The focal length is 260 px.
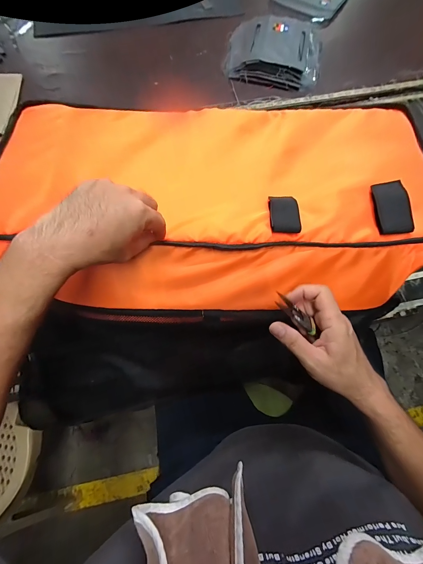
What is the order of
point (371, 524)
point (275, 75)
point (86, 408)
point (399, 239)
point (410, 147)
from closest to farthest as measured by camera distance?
1. point (371, 524)
2. point (399, 239)
3. point (410, 147)
4. point (86, 408)
5. point (275, 75)

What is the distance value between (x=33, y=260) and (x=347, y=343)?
33.8 centimetres

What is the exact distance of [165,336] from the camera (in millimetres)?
513

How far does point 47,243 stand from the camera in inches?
9.12

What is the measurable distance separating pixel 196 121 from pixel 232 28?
2.338 feet

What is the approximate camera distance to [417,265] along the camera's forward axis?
0.347m

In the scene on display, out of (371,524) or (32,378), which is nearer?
(371,524)

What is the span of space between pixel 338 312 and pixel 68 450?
1.293m

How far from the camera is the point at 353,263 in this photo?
1.210ft

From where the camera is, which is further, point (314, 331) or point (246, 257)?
point (246, 257)

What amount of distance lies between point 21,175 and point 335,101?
2.689 feet

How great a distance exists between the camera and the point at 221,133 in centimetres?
42.4

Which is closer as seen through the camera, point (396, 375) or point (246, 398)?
point (246, 398)

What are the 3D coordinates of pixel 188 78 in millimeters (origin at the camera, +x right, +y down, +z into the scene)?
(-67, -587, 737)

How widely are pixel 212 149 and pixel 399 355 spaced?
52.12 inches

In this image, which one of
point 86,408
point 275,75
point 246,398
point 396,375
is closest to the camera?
point 86,408

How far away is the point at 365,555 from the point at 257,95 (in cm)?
91.4

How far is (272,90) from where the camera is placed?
2.411ft

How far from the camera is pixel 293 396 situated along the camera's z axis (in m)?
0.637

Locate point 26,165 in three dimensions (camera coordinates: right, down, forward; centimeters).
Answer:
(-27.2, -17.2, 37.7)

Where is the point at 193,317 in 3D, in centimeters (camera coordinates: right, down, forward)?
(-2.7, 5.5, 38.8)

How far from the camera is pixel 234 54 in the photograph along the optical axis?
2.521 ft

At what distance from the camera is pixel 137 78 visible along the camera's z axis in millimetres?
740
